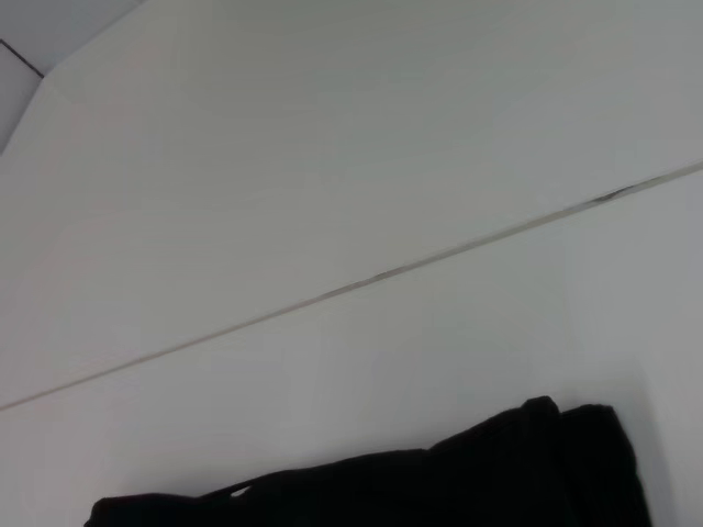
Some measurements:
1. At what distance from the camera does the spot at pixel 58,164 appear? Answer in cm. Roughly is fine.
around 70cm
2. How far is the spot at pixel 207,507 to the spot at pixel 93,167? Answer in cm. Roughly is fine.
around 44cm
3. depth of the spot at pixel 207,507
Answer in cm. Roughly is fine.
around 29cm
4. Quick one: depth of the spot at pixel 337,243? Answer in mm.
around 366mm
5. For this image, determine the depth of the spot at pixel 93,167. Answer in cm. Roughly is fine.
around 64cm
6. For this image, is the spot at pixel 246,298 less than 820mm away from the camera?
yes
